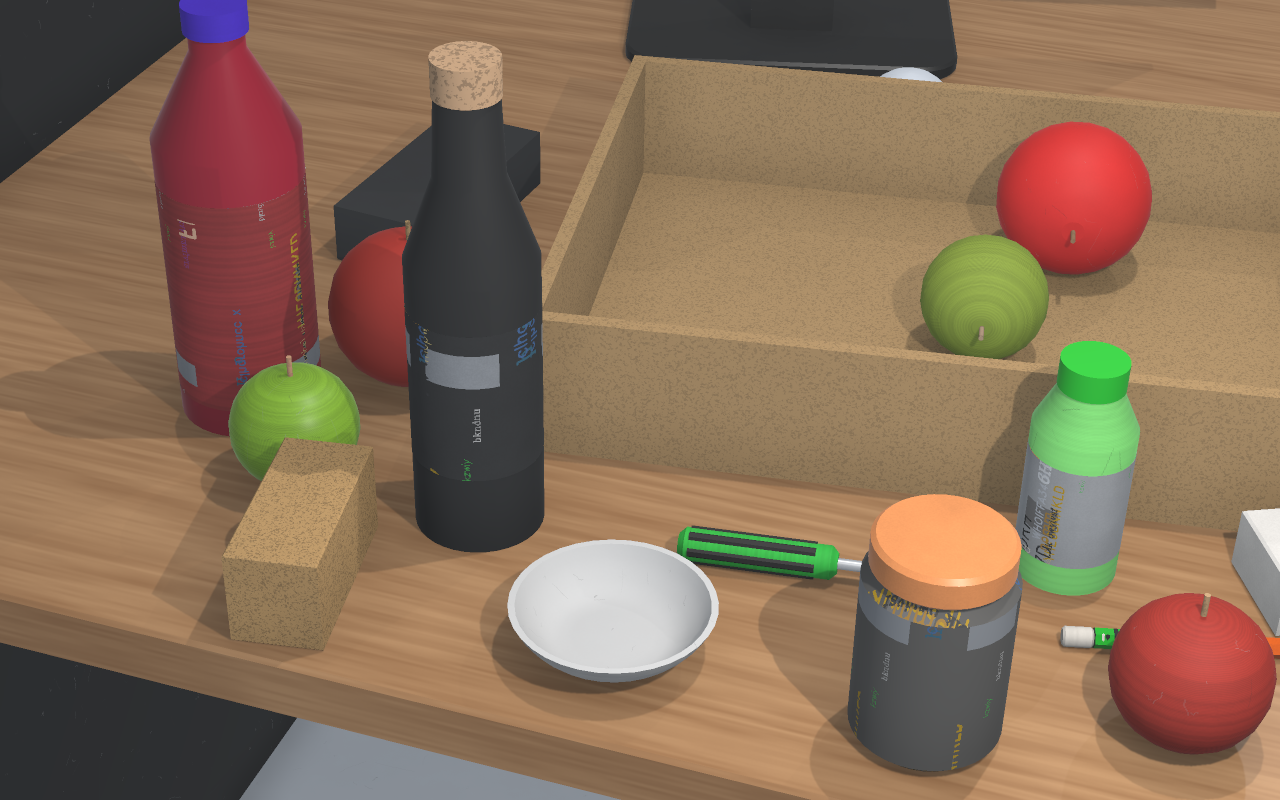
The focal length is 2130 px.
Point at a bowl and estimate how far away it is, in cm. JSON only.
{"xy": [613, 609], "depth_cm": 92.9}
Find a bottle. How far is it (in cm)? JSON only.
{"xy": [1078, 473], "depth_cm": 91.2}
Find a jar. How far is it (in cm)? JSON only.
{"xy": [935, 632], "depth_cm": 80.6}
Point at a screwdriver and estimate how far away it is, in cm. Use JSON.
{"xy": [762, 553], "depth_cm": 94.9}
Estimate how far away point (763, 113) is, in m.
1.24
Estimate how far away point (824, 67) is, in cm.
139.0
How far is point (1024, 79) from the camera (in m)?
1.40
